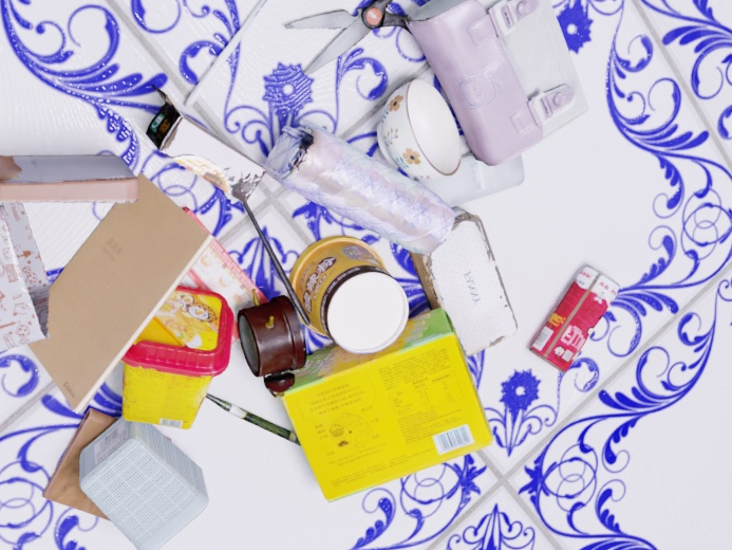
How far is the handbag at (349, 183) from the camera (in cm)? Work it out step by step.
Endpoints: (276, 141), (447, 236)
True span ≈ 21.1 cm
Span in pixels = √((447 - 276)² + (236 - 141)²) = 196 px
Focal length ≈ 970 px
Depth = focal length × true span / span in pixels = 970 × 21.1 / 196 = 104.4 cm
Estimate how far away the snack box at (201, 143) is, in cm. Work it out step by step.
Endpoints: (152, 116), (254, 194)
True span ≈ 13.1 cm
Span in pixels = √((254 - 152)² + (194 - 116)²) = 128 px
Depth = focal length × true span / span in pixels = 970 × 13.1 / 128 = 99.3 cm
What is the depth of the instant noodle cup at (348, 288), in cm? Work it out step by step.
Endpoints: (310, 245), (386, 348)
True span ≈ 14.3 cm
Span in pixels = √((386 - 310)² + (348 - 245)²) = 128 px
Depth = focal length × true span / span in pixels = 970 × 14.3 / 128 = 108.4 cm
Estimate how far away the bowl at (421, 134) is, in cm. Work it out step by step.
Endpoints: (421, 78), (421, 178)
True span ≈ 11.2 cm
Span in pixels = 178 - 78 = 100 px
Depth = focal length × true span / span in pixels = 970 × 11.2 / 100 = 108.6 cm
